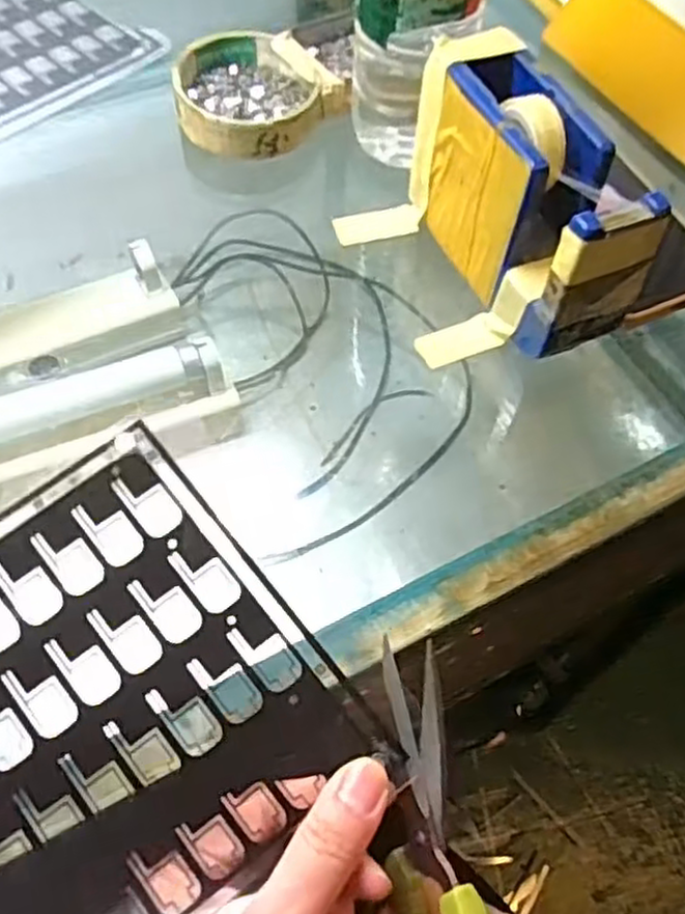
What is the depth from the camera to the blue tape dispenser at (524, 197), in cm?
35.7
